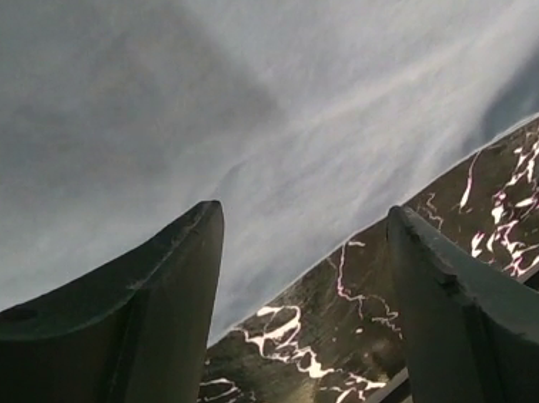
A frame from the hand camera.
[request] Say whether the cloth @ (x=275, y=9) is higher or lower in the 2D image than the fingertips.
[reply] Higher
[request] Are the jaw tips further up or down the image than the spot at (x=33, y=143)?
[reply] Down
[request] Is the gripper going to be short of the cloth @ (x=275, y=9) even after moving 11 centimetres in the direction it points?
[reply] No
